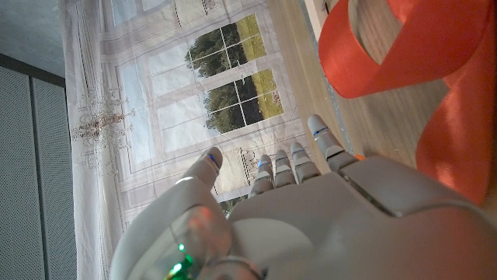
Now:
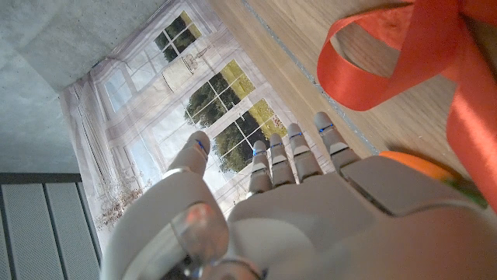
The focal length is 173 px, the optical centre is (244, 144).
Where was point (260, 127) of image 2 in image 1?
[258, 97]
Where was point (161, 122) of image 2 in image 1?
[159, 54]
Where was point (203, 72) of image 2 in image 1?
[218, 16]
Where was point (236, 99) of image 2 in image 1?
[243, 58]
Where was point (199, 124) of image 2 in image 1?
[198, 71]
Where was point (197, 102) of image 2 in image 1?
[202, 47]
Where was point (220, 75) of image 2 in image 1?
[234, 26]
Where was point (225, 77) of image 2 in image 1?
[239, 30]
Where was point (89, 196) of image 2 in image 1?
[70, 103]
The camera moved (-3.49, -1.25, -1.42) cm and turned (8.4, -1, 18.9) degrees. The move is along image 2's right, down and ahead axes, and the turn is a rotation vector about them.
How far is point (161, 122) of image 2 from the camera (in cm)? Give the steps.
In image 1: (159, 54)
Lens distortion: small, but non-square pixels can throw off triangulation
Estimated depth ≈ 69.2 cm
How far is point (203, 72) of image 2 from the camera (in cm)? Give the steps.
In image 1: (218, 16)
Lens distortion: small, but non-square pixels can throw off triangulation
Estimated depth ≈ 68.7 cm
